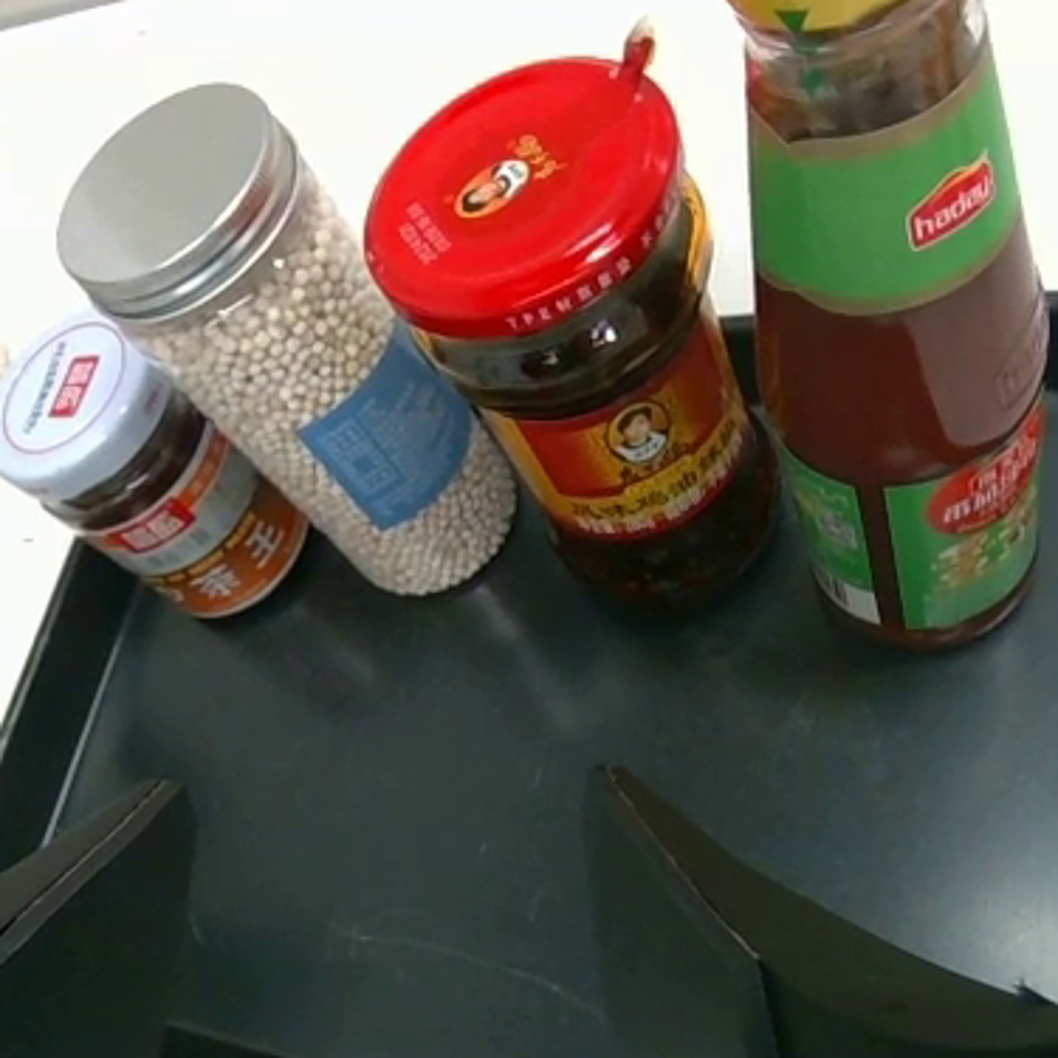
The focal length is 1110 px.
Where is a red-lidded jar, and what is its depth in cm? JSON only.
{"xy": [540, 238], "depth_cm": 20.6}
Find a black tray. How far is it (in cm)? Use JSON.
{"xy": [1002, 802], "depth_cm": 25.8}
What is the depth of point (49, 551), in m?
0.442
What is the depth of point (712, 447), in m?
0.263
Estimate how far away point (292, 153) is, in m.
0.243
